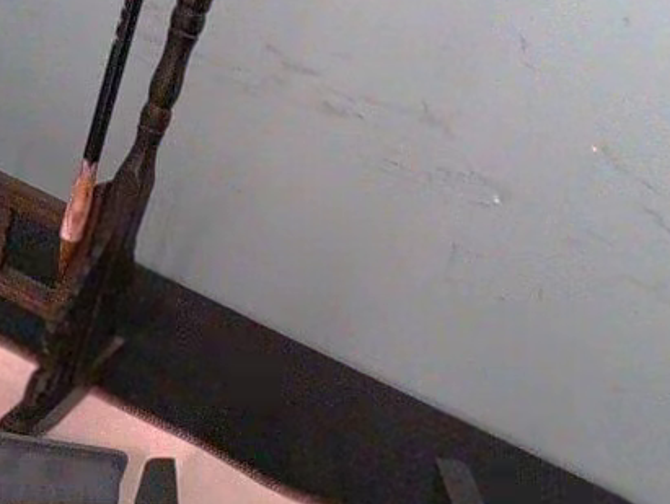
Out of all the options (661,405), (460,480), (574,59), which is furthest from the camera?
(661,405)

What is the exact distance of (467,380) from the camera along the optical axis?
470mm

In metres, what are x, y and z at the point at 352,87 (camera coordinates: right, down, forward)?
(0.011, -0.106, 0.421)

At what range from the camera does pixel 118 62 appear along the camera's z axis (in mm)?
248

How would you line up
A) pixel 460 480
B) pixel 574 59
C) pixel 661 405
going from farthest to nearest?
pixel 661 405, pixel 574 59, pixel 460 480

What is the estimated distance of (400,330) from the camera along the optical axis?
0.468 metres

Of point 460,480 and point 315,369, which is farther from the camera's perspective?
point 315,369

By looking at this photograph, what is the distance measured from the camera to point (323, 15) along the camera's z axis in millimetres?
410

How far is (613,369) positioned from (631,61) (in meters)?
0.199

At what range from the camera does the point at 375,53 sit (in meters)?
0.411

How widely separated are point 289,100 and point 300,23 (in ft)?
0.159

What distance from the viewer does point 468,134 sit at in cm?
41.6

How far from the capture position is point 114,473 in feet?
0.783

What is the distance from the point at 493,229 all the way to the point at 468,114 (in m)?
0.076

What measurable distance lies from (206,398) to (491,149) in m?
0.235

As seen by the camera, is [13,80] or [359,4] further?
[13,80]

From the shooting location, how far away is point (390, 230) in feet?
1.464

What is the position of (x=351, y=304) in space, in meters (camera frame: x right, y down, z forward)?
(0.011, 0.038, 0.468)

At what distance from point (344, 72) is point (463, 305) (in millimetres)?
177

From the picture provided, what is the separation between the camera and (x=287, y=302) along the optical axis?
0.478 metres

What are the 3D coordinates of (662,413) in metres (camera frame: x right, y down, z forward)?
(0.221, 0.110, 0.450)

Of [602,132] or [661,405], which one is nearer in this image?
[602,132]

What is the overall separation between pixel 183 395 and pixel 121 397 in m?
0.038
